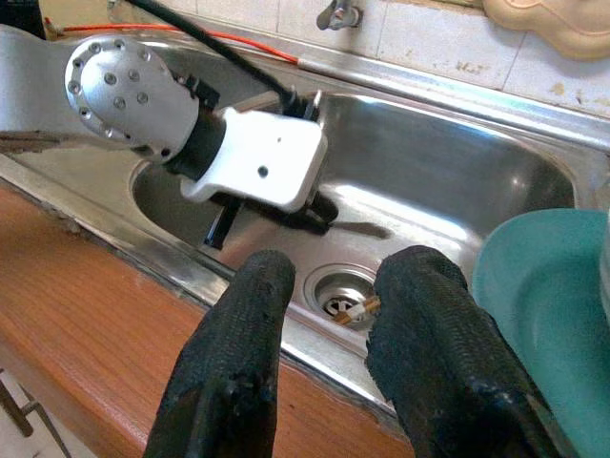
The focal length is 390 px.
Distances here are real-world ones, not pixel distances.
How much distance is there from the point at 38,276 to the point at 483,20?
0.555 m

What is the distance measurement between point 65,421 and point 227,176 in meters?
0.140

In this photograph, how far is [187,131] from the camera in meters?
0.227

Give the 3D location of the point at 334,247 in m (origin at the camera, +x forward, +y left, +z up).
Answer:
(0.512, -0.040, -0.029)

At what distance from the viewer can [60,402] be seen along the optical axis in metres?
0.160

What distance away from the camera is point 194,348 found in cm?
6.6

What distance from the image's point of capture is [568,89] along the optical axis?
18.73 inches

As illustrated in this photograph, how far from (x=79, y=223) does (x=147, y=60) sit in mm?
109

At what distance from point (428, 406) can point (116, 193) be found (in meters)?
0.263

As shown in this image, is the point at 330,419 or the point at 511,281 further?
the point at 511,281

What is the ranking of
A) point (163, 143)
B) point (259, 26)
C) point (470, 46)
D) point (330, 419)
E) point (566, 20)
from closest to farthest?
1. point (330, 419)
2. point (163, 143)
3. point (566, 20)
4. point (470, 46)
5. point (259, 26)

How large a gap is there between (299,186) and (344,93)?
0.371 m

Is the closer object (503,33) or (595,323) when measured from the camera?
(595,323)

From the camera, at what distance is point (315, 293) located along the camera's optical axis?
1.525 ft

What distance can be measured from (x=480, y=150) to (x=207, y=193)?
1.202 ft

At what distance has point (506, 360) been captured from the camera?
0.061m

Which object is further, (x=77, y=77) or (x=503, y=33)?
(x=503, y=33)

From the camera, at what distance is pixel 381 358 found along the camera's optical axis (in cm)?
9.1

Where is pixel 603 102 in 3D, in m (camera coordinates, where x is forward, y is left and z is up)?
(0.463, -0.364, 0.150)

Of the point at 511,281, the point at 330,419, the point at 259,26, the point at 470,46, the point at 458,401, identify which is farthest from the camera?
the point at 259,26

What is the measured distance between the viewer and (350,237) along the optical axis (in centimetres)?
52.6

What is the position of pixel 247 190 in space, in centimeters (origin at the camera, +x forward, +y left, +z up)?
(21.7, 3.2, 2.0)

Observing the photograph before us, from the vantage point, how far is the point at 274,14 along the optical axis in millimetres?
657
